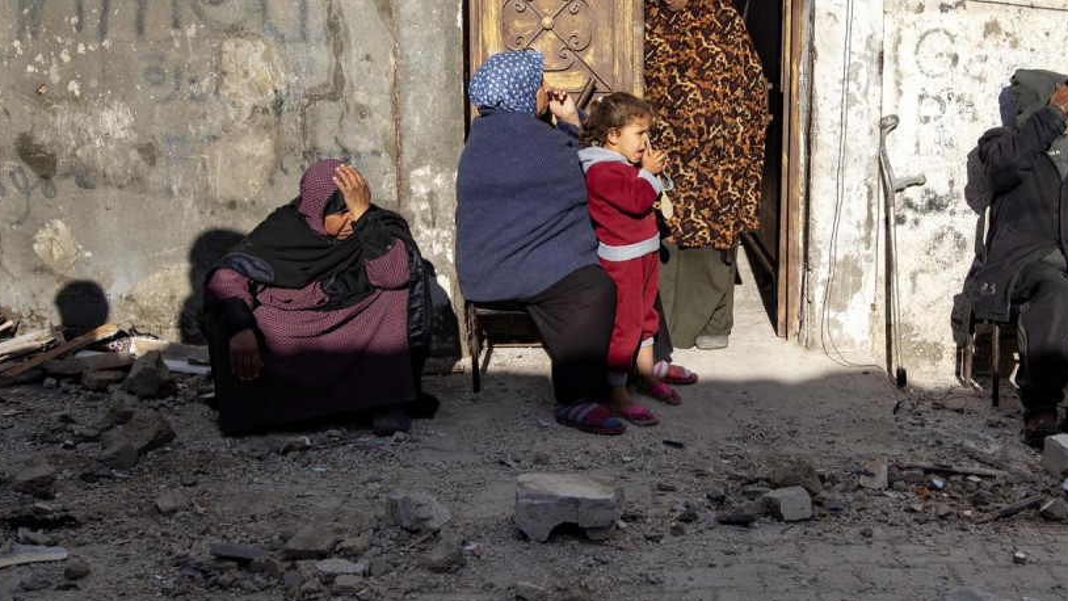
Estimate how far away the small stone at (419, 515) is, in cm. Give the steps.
Opposite edges: (389, 513), (450, 513)
True span ≈ 19.3 cm
Span in the image = 450 − 389 = 61 px
Focal length ≈ 1320 px
Depth = focal length × true span ÷ span in the image = 1320 × 19.3 ÷ 61 = 417.6 cm
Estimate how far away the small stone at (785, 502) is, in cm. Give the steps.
Opposite edges: (763, 503), (813, 503)
True span ≈ 16.5 cm
Span in the image = 813 − 763 = 50 px
Depth = focal length × true span ÷ span in the image = 1320 × 16.5 ÷ 50 = 435.6 cm
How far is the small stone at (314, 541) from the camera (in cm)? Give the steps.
Opposite edges: (284, 543), (337, 541)
True span ≈ 16.0 cm
Span in the image = √((337 − 284)² + (543 − 541)²) = 53 px
Depth = focal length × true span ÷ span in the image = 1320 × 16.0 ÷ 53 = 398.5 cm
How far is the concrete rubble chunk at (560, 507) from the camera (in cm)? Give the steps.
Opposite edges: (514, 507), (618, 507)
True span ≈ 32.5 cm
Span in the image = 618 − 514 = 104 px
Depth = focal length × true span ÷ span in the image = 1320 × 32.5 ÷ 104 = 412.5 cm
